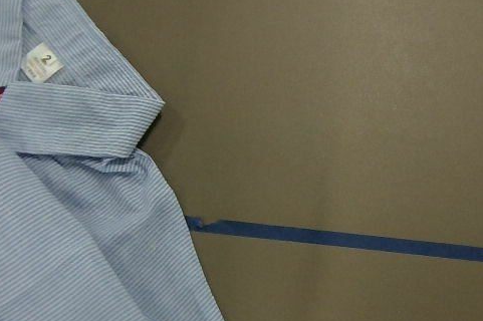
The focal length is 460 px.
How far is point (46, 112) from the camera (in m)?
0.318
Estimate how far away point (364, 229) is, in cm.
32.3
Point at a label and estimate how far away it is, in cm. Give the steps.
Location: (40, 63)
Edges: (26, 75), (53, 53)
Size in pixels = sqrt((53 - 26)**2 + (75 - 53)**2) = 35 px
Actual size ~ 2.4 cm
Depth = focal length * actual size / size in pixels = 460 * 2.4 / 35 = 31.5 cm
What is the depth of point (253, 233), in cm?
31.7
